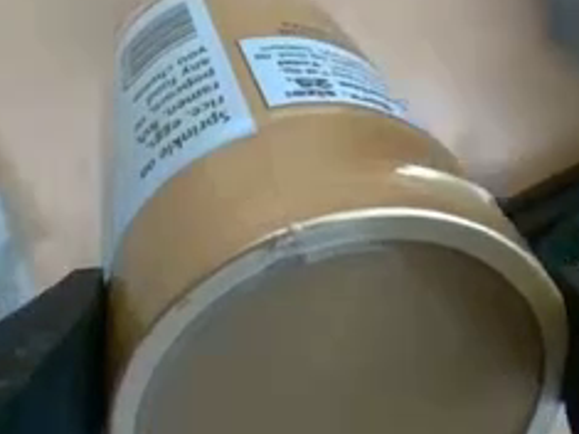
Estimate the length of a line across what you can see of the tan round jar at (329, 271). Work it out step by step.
Physical size: about 4.9 cm
Endpoints: (109, 275), (540, 269)
Apparent size = sqrt((540 - 109)^2 + (275 - 269)^2) = 431 px
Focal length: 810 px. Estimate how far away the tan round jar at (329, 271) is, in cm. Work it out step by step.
Distance = focal length * physical size / apparent size = 810 * 4.9 / 431 = 9.2 cm
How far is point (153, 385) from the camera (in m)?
0.087
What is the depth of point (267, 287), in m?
0.085
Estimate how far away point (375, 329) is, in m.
0.091
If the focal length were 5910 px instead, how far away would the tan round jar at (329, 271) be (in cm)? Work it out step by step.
Distance = focal length * physical size / apparent size = 5910 * 4.9 / 431 = 67.2 cm
